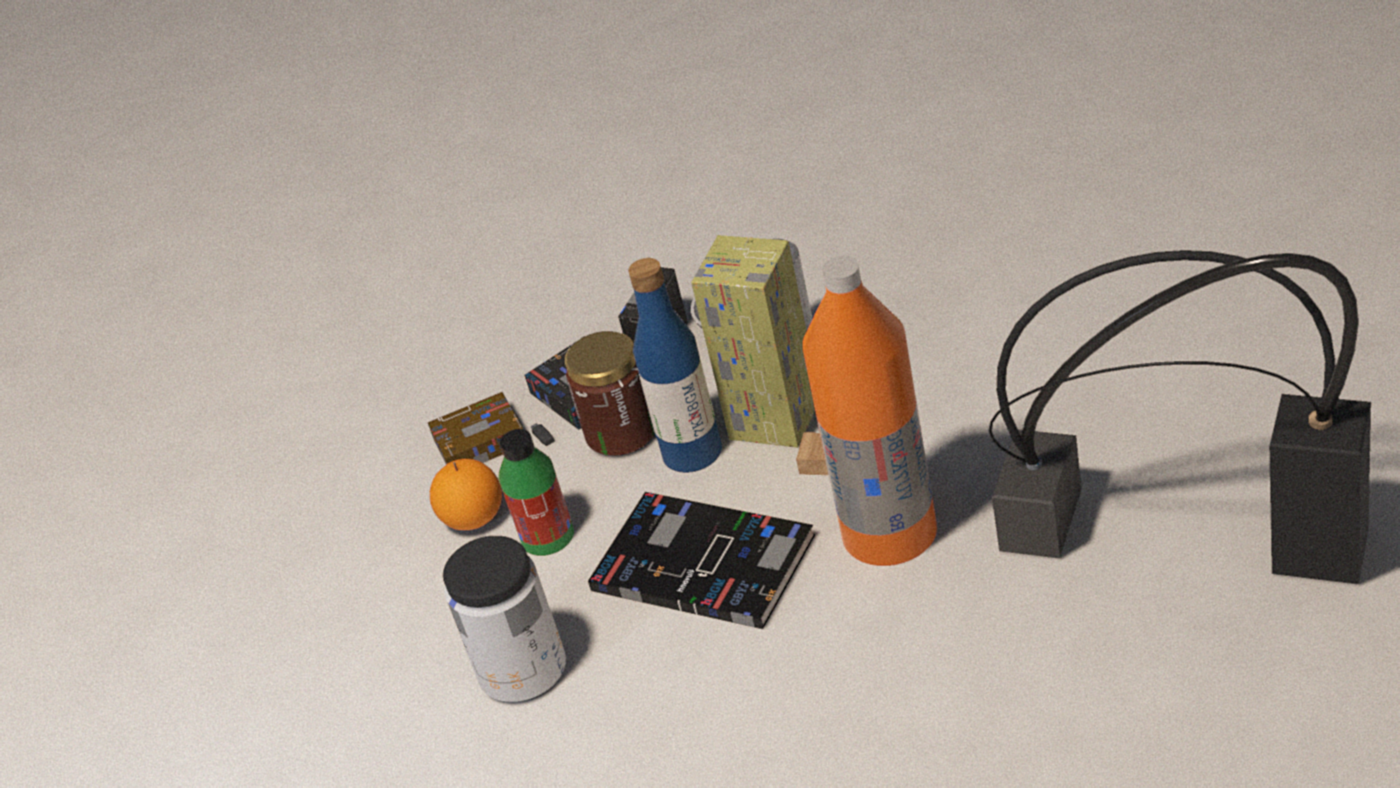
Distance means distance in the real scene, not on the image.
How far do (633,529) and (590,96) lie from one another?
2.591ft

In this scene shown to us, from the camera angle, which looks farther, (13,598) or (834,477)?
(13,598)

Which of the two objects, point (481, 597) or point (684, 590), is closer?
point (481, 597)

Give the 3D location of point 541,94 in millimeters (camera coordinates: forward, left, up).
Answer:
(2638, 197, 371)

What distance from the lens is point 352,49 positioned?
281.1 cm

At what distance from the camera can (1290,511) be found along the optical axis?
5.811 ft

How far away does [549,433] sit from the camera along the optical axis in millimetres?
2138

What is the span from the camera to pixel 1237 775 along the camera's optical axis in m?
1.681

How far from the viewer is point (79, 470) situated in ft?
7.375

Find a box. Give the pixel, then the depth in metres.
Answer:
[755,339], 1.983 metres

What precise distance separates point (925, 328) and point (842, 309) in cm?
41.6

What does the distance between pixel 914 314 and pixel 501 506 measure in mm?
468

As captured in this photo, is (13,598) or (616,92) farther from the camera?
(616,92)

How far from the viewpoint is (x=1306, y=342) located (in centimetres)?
204.1

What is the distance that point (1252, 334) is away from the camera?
206.4cm

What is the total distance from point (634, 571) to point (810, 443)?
0.217 m

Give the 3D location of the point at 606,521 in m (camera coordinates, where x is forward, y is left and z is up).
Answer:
(2.037, 0.090, -0.122)

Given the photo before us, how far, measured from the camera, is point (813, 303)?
222.7cm
